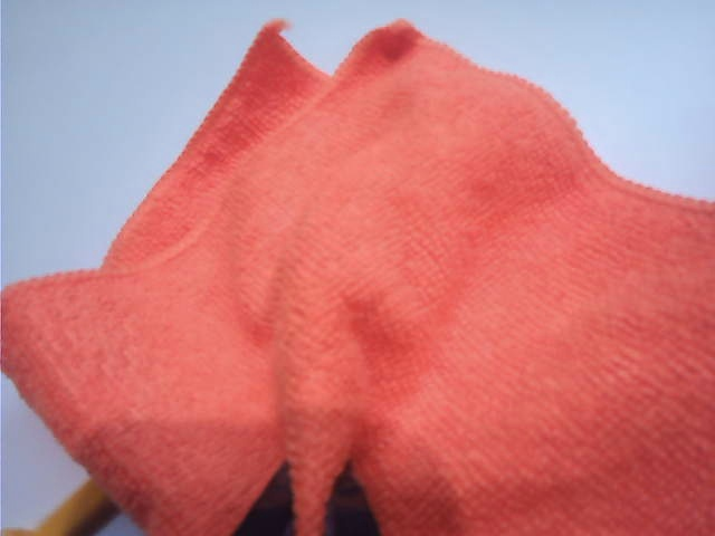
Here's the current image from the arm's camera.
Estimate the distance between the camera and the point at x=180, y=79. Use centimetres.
19 centimetres

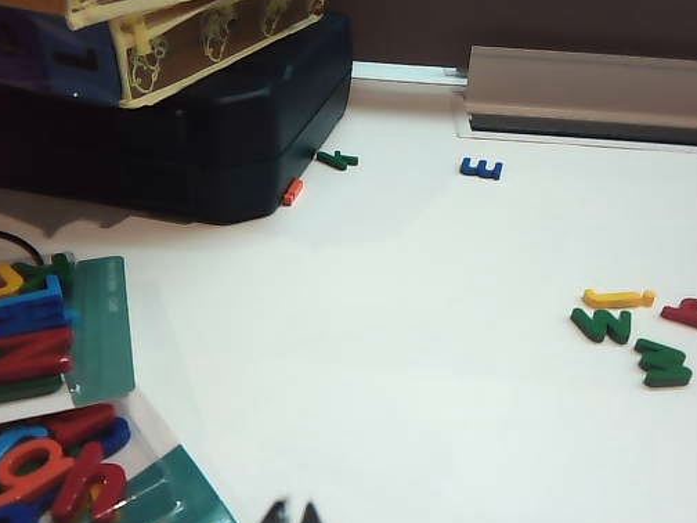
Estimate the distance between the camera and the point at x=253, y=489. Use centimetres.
25 centimetres

